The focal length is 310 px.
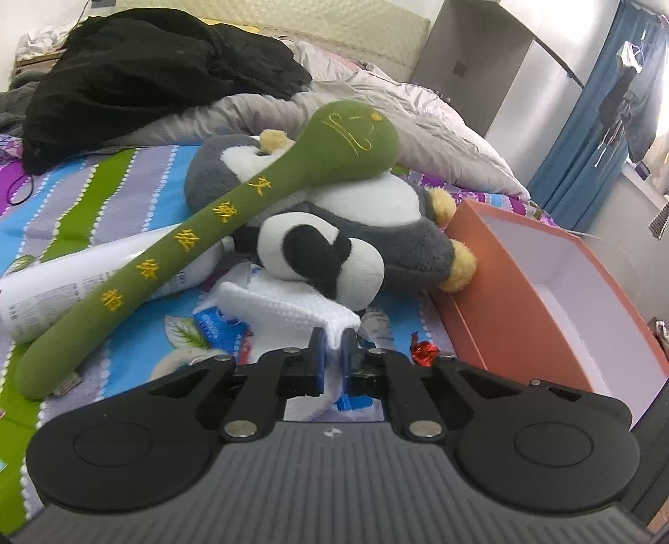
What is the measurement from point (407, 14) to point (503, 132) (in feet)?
3.16

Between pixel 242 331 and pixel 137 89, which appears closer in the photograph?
pixel 242 331

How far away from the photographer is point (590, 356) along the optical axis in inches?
14.81

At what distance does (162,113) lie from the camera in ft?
1.26

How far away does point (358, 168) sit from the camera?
0.964 ft

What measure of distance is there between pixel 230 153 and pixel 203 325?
170 mm

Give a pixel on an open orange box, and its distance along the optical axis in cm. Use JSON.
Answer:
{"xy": [523, 301], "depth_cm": 24.1}

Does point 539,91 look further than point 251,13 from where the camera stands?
Yes

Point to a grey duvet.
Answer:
[418,121]

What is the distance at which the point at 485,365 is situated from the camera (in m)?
0.27

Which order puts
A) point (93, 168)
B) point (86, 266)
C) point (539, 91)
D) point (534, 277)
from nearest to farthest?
point (86, 266) → point (93, 168) → point (534, 277) → point (539, 91)

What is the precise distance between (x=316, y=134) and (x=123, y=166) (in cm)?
27.9

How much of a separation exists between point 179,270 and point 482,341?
0.928ft

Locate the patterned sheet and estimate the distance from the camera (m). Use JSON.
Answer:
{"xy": [138, 201], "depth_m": 0.312}

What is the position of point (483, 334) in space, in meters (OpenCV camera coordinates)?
(0.150, 0.072, 0.284)

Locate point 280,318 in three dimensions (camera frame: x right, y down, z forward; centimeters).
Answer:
(-2.9, 3.1, 16.8)

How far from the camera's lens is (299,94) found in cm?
51.4

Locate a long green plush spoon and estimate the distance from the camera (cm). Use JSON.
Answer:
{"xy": [251, 188], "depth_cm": 24.6}

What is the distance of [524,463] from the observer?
43mm

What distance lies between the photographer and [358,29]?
1420mm

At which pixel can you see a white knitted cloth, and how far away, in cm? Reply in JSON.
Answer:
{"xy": [284, 306], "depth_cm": 16.6}

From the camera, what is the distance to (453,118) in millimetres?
1094

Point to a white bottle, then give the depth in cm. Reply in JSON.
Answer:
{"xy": [84, 285], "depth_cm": 18.3}
